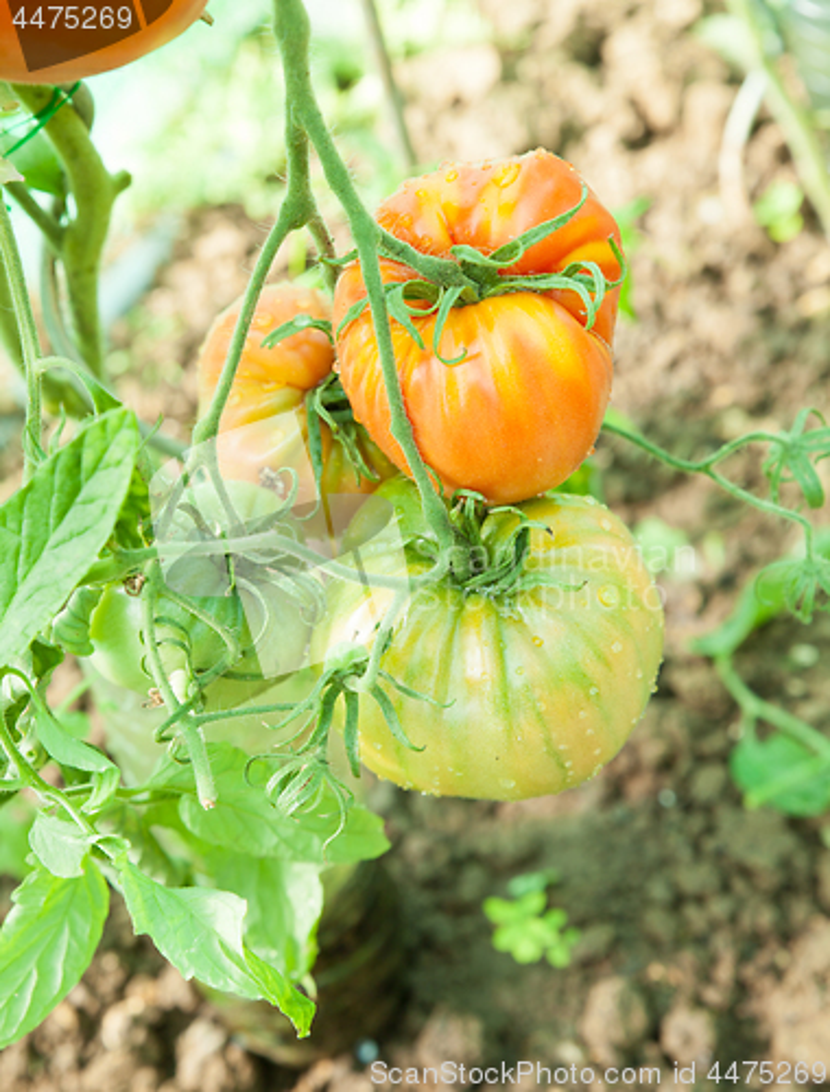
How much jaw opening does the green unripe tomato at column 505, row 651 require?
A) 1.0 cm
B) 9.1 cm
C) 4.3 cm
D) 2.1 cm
B
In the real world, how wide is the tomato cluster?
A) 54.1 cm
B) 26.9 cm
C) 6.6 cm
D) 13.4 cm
D
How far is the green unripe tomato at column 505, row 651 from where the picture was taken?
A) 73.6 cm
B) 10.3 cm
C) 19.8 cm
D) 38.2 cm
D
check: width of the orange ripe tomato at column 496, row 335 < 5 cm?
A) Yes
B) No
B
